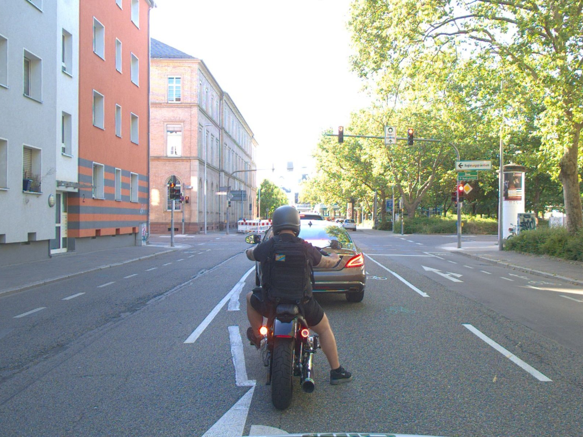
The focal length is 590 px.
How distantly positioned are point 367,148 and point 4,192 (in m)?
45.7

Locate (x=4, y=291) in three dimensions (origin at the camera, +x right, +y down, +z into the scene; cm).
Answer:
(-590, 143, 1240)

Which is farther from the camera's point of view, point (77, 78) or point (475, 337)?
point (77, 78)

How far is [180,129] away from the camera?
4877 cm

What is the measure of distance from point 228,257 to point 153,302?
11699 mm

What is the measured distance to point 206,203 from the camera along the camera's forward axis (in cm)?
4890

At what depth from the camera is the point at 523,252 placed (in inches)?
936

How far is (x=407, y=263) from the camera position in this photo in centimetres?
1994

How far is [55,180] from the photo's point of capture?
20008 mm

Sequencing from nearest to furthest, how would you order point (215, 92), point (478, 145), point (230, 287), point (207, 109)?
1. point (230, 287)
2. point (478, 145)
3. point (207, 109)
4. point (215, 92)

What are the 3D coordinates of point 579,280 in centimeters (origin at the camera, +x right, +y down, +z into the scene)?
(731, 150, 1462)

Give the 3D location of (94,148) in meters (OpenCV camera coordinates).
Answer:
(-7.78, -2.64, 23.68)

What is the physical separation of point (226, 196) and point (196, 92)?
16907mm

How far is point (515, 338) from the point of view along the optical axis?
24.9ft

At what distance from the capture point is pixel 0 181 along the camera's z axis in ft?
55.5

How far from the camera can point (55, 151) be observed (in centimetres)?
2000

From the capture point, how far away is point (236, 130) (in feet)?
240

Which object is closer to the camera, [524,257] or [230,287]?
[230,287]

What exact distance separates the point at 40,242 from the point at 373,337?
14855 mm

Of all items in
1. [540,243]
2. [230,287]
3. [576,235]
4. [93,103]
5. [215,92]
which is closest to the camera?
[230,287]

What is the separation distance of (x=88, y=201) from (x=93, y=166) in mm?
1444

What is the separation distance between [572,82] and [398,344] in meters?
13.6
